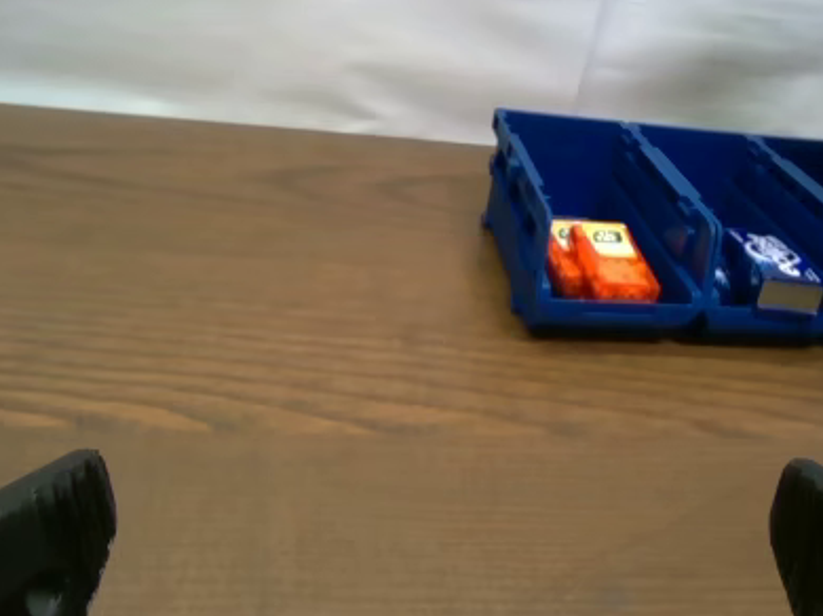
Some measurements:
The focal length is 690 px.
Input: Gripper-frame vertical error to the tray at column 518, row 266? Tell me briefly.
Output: Shift 11.5cm down.
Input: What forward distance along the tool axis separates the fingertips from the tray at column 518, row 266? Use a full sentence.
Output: The approach depth from the fingertips to the tray at column 518, row 266 is about 28.4cm.
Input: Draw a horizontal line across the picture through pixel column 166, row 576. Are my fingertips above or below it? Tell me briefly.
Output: The fingertips appear above pixel column 166, row 576 in the picture.
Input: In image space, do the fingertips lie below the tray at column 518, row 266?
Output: Yes.
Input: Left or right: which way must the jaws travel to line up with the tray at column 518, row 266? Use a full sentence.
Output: Compared with the jaws, the tray at column 518, row 266 is off to the right.
